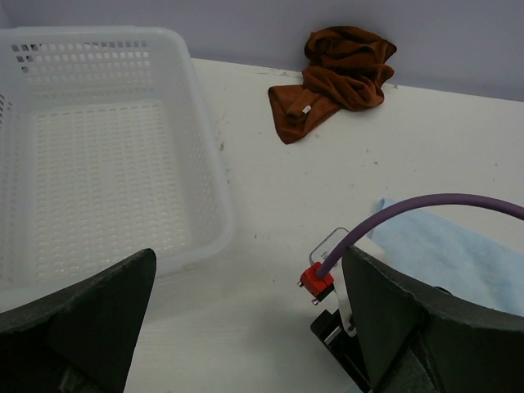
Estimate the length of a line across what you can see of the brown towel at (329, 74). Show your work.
Actual size: about 14.0 cm
Edges: (312, 34), (344, 107)
Apparent size = sqrt((344 - 312)^2 + (107 - 34)^2) = 80 px
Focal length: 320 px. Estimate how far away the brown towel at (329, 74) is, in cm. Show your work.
Distance = focal length * actual size / apparent size = 320 * 14.0 / 80 = 56.0 cm
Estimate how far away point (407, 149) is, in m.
0.56
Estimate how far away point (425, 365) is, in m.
0.08
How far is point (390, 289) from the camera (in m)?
0.10
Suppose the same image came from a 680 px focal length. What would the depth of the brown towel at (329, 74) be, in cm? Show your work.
Distance = focal length * actual size / apparent size = 680 * 14.0 / 80 = 119.0 cm
